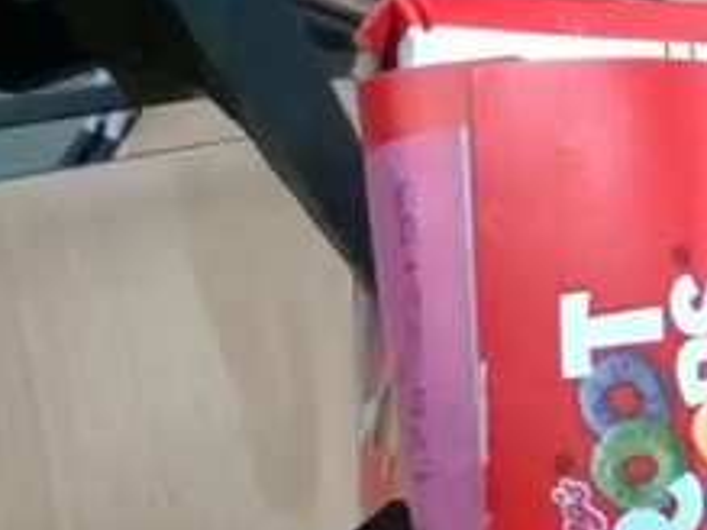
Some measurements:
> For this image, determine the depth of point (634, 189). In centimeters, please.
approx. 7.8 centimeters
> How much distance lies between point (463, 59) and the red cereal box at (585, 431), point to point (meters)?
approx. 0.030 meters
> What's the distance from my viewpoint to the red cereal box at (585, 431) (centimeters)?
approx. 7.8 centimeters
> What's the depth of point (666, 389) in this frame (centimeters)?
approx. 7.8 centimeters
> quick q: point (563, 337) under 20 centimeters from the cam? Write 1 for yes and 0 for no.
1
